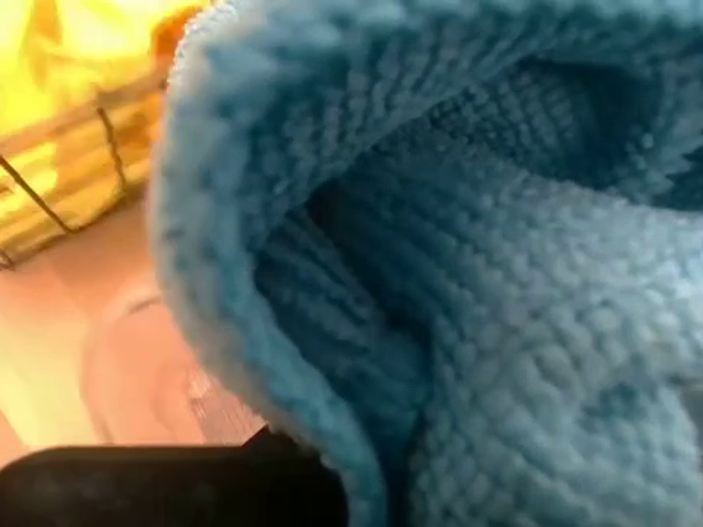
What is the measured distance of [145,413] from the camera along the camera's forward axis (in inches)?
8.10

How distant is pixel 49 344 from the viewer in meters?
0.205

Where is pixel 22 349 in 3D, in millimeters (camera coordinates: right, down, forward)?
(-143, 37, 201)

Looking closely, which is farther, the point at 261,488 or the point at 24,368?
the point at 24,368

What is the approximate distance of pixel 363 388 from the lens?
64 millimetres

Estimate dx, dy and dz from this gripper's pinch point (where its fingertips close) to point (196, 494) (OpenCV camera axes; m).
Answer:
(-0.019, -0.002, -0.075)

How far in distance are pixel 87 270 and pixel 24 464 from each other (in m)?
0.211

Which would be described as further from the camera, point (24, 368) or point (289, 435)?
point (24, 368)

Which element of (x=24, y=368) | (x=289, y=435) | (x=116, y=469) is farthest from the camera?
(x=24, y=368)

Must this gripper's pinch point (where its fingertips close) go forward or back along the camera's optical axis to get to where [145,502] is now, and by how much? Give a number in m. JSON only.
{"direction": "back", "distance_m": 0.074}

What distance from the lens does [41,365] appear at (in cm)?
20.1

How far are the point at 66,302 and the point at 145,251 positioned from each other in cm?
4.1

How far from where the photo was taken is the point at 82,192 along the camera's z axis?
0.179 meters

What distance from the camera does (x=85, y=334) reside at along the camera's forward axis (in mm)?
210

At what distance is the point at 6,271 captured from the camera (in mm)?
209

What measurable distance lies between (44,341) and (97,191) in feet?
0.245

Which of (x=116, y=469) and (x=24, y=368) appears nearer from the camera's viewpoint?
(x=116, y=469)

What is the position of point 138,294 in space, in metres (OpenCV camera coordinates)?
(-0.101, 0.015, 0.221)

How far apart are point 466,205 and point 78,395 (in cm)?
20.1

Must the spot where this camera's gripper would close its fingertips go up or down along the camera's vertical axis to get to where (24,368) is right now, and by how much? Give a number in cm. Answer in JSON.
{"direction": "down", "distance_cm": 2.6}

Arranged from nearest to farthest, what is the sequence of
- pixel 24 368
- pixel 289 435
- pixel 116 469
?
pixel 116 469 < pixel 289 435 < pixel 24 368

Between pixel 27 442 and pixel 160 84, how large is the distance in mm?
156

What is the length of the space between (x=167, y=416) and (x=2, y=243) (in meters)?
0.098

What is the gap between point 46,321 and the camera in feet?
0.680

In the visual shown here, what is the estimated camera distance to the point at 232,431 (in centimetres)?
21.2

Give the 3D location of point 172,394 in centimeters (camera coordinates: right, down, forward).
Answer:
(-8.1, 5.9, 21.1)

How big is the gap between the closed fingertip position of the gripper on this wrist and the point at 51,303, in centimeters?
17.6
